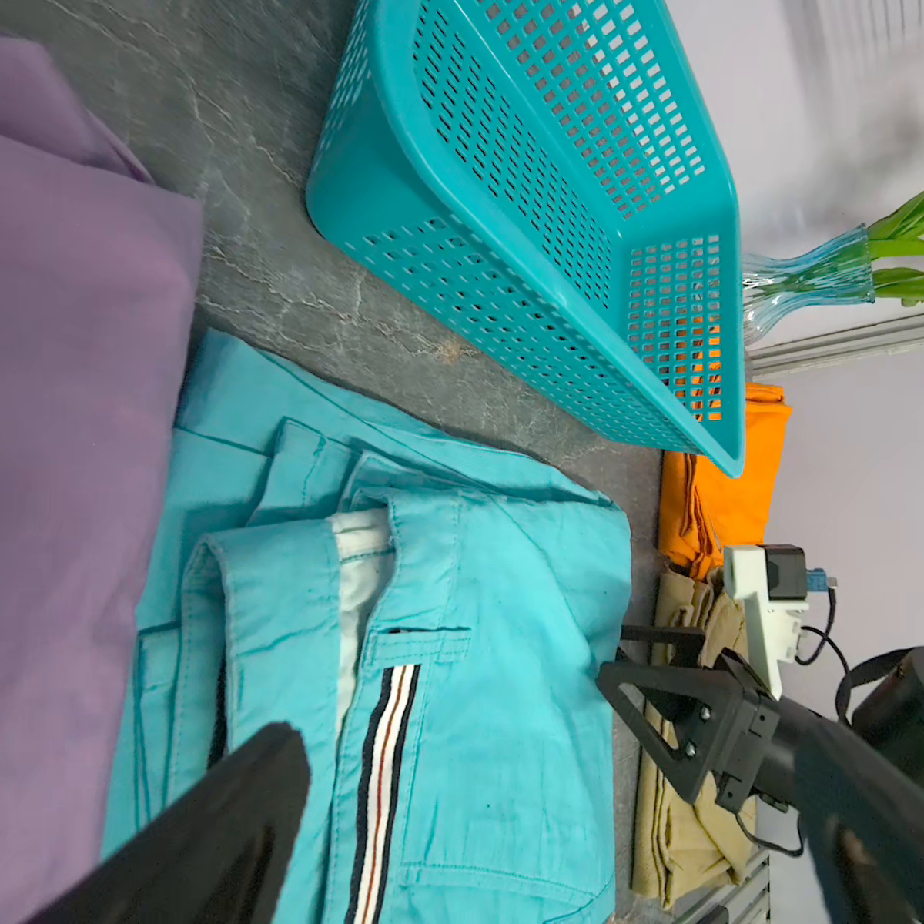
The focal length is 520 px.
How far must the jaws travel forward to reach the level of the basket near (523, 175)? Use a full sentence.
Projected onto the approach axis, the distance from the fingertips to the basket near (523, 175) comes to 0.362 m.
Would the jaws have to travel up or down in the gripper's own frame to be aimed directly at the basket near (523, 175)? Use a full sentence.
In the gripper frame, pointing straight at the basket near (523, 175) requires the gripper to move up.
